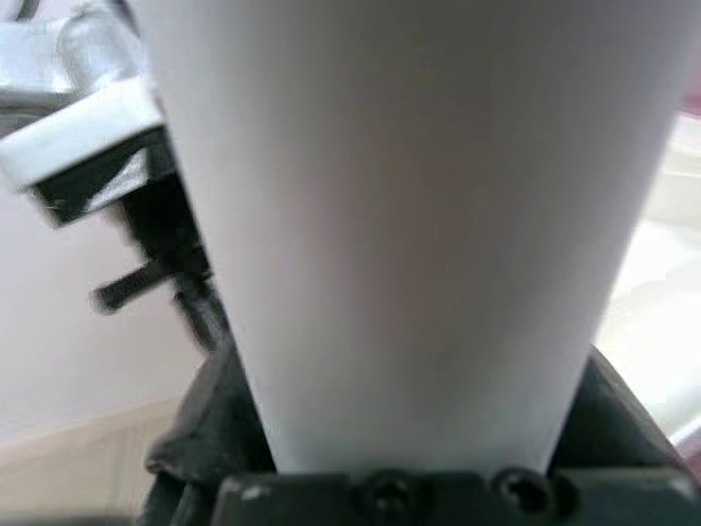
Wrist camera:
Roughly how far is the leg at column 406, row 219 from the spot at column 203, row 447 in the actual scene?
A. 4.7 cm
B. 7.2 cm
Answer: A
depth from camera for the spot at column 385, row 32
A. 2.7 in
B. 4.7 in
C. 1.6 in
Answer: C
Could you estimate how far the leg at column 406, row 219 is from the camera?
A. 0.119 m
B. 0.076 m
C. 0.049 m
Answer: C
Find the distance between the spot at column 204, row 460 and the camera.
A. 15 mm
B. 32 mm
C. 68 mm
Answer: C
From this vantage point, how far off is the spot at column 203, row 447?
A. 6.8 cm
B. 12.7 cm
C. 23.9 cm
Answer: A
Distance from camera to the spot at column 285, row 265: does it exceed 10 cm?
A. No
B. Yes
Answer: A
